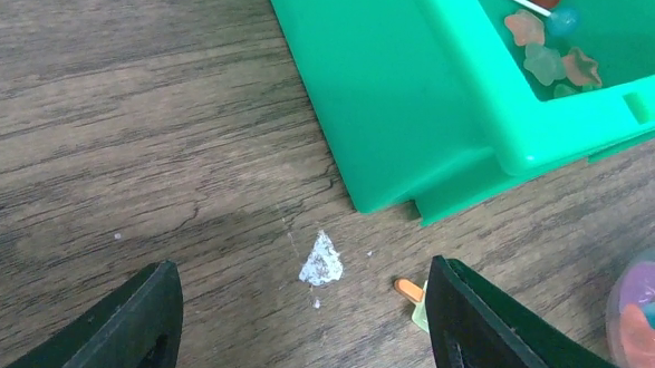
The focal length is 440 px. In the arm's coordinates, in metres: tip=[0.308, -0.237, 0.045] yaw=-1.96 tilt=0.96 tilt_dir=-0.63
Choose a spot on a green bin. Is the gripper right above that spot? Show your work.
Green bin: pixel (435, 118)
Spot straight below the gripper: (268, 303)
Error right in the image ~ 0.023 m
Error up in the image ~ 0.033 m
Image right, in the arm's axes = (cos(yaw), sin(yaw)) = (cos(-1.96), sin(-1.96)) = (-0.379, -0.925)
Image up, in the arm's axes = (-sin(yaw), cos(yaw)) = (0.925, -0.379)
Move = error right * image right + error up * image up = 0.023 * (-0.379, -0.925) + 0.033 * (0.925, -0.379) = (0.022, -0.034) m
New position = tip + move = (0.308, -0.237) + (0.022, -0.034) = (0.330, -0.271) m
Distance to move = sqrt(0.022**2 + (-0.034)**2) = 0.040 m
Lined up (within 0.02 m)? 0.040 >= 0.02, so no
